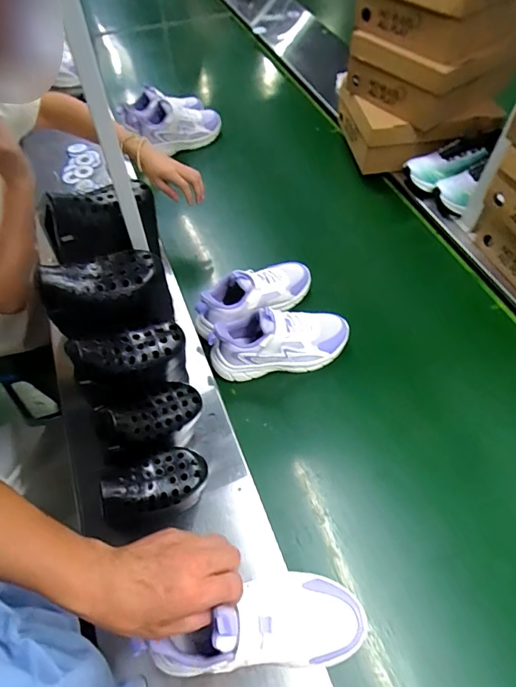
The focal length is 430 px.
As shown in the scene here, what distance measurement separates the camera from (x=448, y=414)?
713 mm

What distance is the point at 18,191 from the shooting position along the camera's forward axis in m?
0.703

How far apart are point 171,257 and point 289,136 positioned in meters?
0.464

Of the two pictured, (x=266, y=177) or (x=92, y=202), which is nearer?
(x=92, y=202)

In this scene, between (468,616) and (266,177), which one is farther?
(266,177)

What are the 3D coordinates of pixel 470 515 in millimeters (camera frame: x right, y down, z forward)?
(309, 250, 619)

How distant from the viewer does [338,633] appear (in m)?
0.462

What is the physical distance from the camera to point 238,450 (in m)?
0.630

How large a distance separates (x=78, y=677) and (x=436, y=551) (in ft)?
1.516

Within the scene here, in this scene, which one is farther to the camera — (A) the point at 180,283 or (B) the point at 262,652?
(A) the point at 180,283

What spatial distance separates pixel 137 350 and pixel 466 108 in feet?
2.803

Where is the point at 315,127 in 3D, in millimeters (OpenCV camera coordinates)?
(156, -587, 1157)

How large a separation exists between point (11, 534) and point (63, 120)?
0.736m

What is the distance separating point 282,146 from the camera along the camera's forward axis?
1.076 metres

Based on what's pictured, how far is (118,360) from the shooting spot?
1.637 ft

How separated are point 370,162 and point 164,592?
93.6 centimetres

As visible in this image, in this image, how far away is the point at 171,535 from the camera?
40.8cm

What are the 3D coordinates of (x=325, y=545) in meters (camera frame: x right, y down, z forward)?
(0.091, 0.274, 0.577)

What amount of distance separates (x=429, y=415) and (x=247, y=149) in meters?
0.772

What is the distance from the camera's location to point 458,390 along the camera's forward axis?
73.5 cm

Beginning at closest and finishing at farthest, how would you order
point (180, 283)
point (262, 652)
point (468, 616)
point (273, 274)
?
point (262, 652) → point (468, 616) → point (273, 274) → point (180, 283)

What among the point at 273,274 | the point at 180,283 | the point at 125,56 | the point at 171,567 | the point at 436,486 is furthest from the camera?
the point at 125,56

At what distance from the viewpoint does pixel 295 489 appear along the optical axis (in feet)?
2.035
